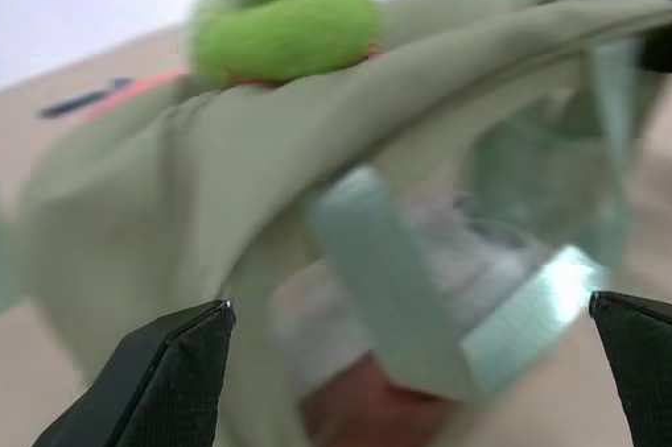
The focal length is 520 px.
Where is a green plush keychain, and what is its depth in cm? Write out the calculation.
Position in the image: (267, 25)
Opposite edges: (193, 28), (376, 28)
Span in pixels = 376 - 193 = 183 px
Actual span ≈ 5.6 cm
Distance from the camera = focal length · actual span / span in pixels = 520 · 5.6 / 183 = 15.9 cm
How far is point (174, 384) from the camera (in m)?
0.074
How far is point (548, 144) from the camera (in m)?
0.221
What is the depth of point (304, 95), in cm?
13.5
